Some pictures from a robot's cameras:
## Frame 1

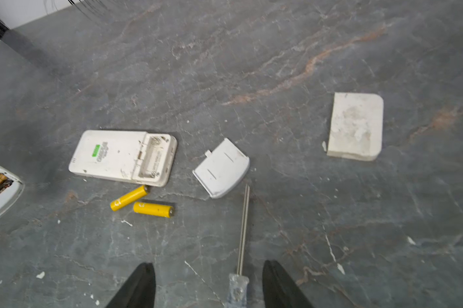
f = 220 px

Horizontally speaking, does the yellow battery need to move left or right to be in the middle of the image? right
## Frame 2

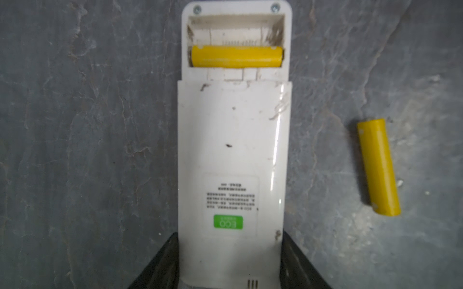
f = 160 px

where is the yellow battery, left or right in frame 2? right
